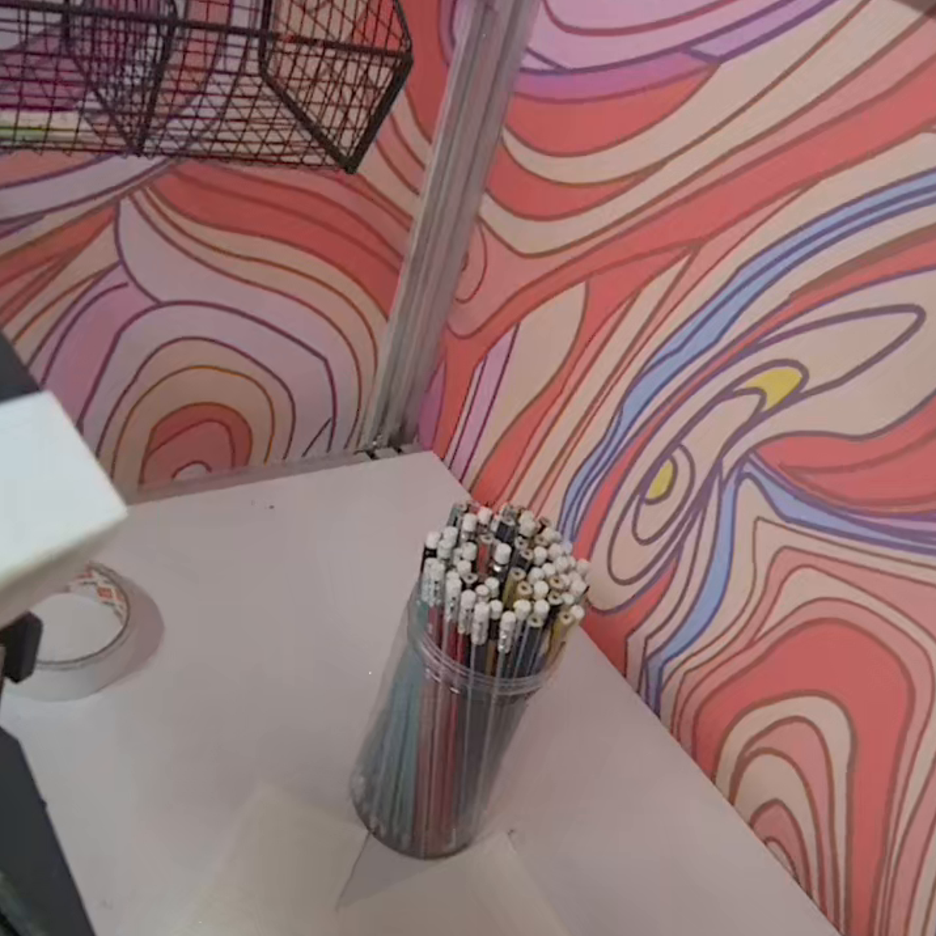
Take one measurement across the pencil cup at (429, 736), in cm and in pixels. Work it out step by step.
Actual span ≈ 7.3 cm
Edge pixels: (375, 714), (500, 765)
Span in the image = √((500 − 375)² + (765 − 714)²) = 135 px
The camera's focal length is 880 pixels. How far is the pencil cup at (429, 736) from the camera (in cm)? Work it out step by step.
Depth = focal length × actual span ÷ span in the image = 880 × 7.3 ÷ 135 = 47.6 cm
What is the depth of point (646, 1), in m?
0.559
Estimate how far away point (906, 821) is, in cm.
54.2
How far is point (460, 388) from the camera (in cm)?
77.8
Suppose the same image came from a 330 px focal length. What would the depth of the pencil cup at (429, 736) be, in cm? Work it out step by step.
Depth = focal length × actual span ÷ span in the image = 330 × 7.3 ÷ 135 = 17.8 cm
